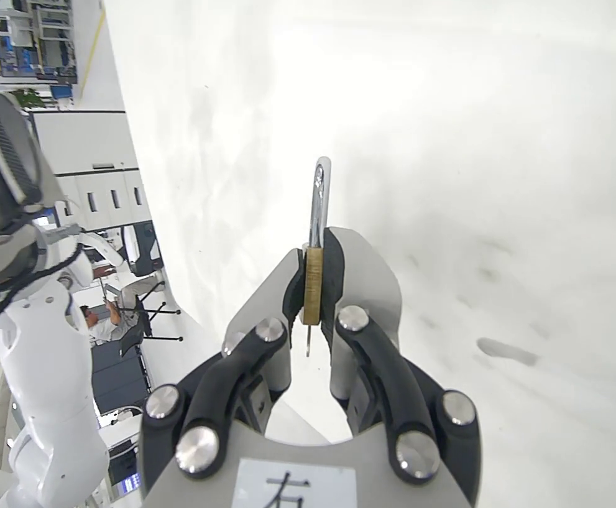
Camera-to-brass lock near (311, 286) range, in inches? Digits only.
4.6
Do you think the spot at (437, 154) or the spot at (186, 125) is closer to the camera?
spot at (437, 154)
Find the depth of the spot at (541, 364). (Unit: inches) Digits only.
4.6
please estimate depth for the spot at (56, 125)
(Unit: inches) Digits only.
58.7
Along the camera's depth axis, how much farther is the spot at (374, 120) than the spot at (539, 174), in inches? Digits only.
1.7
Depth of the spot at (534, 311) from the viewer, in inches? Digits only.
4.5
